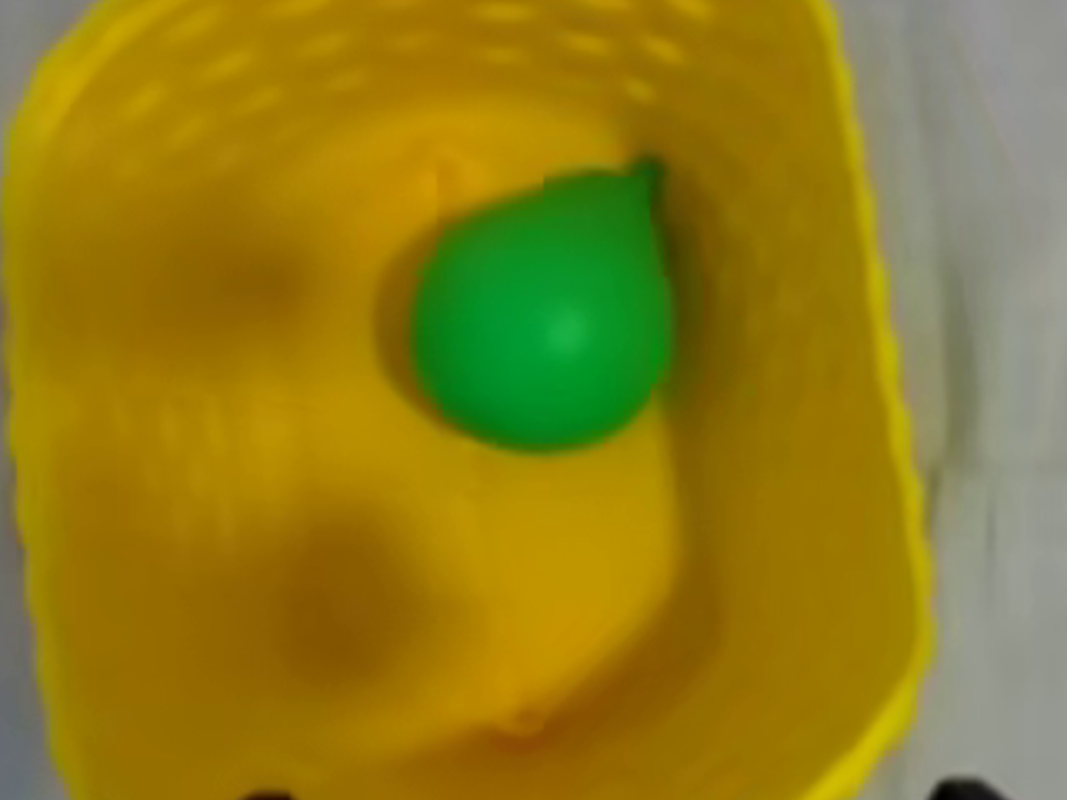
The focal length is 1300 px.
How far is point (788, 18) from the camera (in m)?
0.271
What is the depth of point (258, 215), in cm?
36.1
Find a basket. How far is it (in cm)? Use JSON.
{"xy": [811, 625], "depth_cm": 30.7}
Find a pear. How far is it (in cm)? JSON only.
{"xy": [545, 305], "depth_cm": 31.3}
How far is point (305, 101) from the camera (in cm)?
33.6
